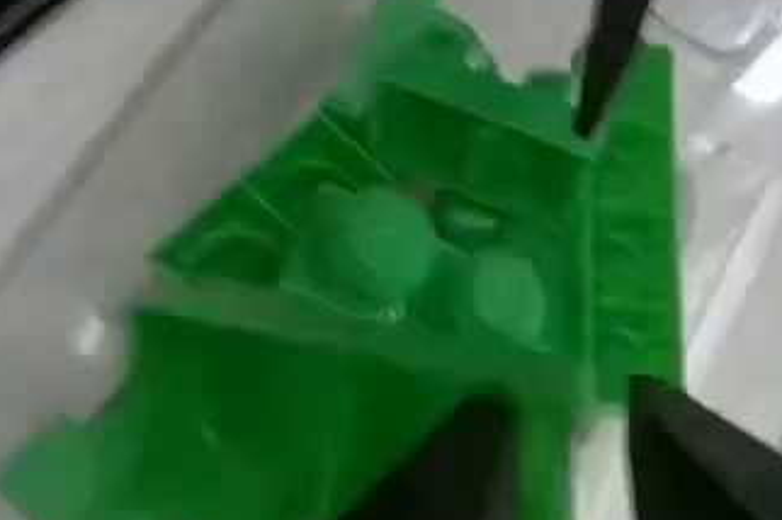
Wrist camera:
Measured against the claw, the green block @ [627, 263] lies right.
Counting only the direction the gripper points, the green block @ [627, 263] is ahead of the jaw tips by 127 millimeters.
